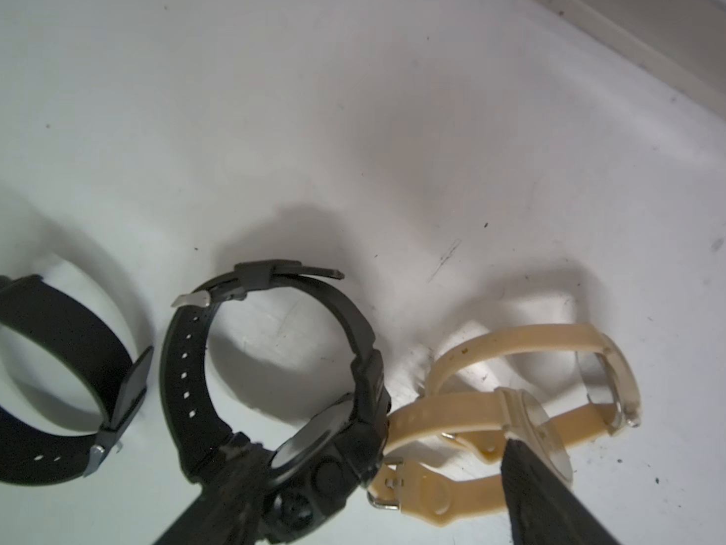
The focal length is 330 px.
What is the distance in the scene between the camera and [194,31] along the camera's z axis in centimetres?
10.8

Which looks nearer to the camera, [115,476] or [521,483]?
[521,483]

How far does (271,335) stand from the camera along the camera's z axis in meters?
0.136

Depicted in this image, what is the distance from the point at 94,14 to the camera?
0.108 meters

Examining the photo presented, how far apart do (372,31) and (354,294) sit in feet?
0.275

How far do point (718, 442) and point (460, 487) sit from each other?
0.409ft

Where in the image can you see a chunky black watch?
(328, 441)

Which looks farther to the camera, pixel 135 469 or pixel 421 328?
pixel 135 469

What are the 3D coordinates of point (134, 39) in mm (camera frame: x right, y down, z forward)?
(-71, -68, 110)

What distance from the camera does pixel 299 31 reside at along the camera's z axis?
0.351ft

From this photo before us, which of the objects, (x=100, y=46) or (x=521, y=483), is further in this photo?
(x=100, y=46)

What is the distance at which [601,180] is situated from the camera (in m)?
0.115

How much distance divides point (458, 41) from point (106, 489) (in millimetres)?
224

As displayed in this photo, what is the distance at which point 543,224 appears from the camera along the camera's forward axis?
0.120 meters

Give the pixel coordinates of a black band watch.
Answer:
[20,390]

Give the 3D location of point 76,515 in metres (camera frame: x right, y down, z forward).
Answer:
(-0.130, 0.104, 0.162)

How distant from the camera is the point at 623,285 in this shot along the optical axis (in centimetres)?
12.5

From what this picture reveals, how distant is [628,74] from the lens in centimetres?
10.6

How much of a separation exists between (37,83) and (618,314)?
0.725 ft
